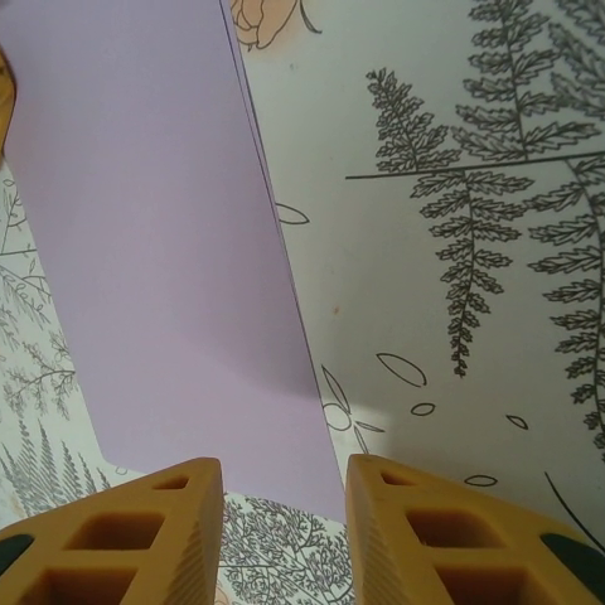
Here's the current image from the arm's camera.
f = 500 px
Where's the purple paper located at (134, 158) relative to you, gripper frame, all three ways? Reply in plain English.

Move 3.5 centimeters left, 5.1 centimeters up and 4.9 centimeters forward.

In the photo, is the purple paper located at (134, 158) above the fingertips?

Yes.

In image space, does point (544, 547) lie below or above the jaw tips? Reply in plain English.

Point (544, 547) appears below the jaw tips in the image.

